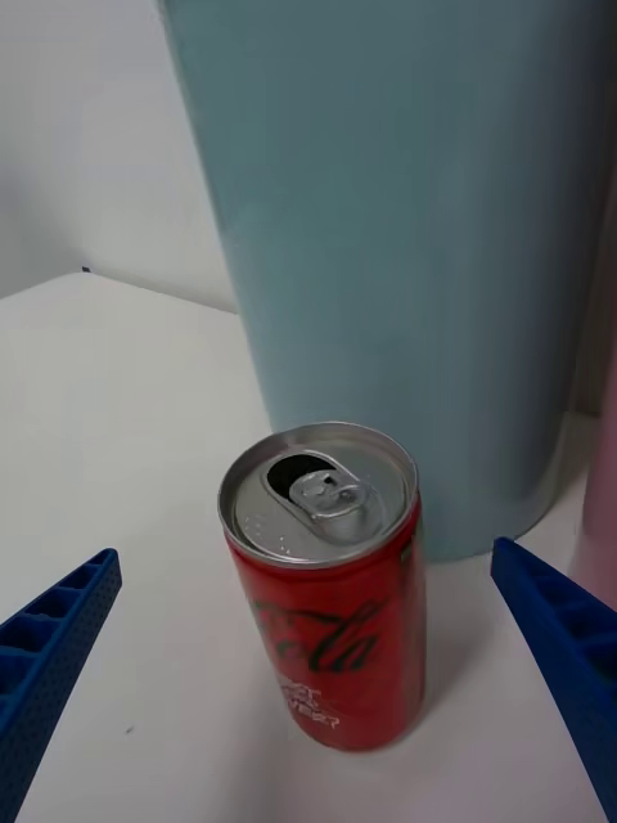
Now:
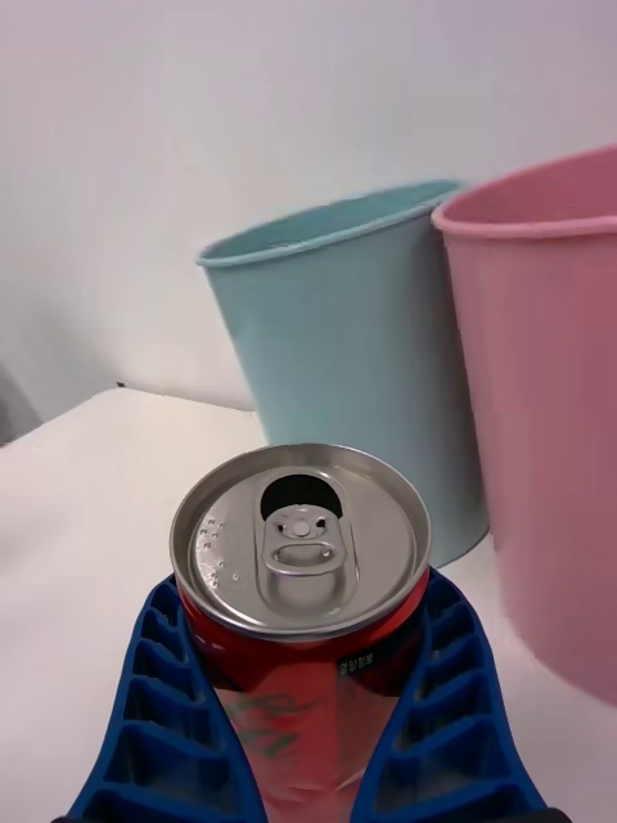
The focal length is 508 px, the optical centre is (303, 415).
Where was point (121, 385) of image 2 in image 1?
[86, 269]
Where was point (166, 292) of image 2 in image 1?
[141, 144]
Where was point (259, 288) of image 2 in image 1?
[257, 4]
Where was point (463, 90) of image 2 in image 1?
out of view
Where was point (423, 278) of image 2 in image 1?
[596, 25]
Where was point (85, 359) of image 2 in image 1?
[46, 234]
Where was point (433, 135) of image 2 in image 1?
out of view
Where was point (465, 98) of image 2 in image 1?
out of view
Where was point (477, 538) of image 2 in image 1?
[535, 519]
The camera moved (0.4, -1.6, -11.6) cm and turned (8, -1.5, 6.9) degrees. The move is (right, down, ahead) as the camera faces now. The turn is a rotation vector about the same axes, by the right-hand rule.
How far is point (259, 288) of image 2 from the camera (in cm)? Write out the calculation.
Match in image 1: (257, 4)
Lens distortion: too large to triangulate
Depth by eye ≈ 24.7 cm
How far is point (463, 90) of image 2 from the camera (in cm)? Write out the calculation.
Match in image 1: out of view, so can't triangulate
Depth by eye ≈ 29.7 cm
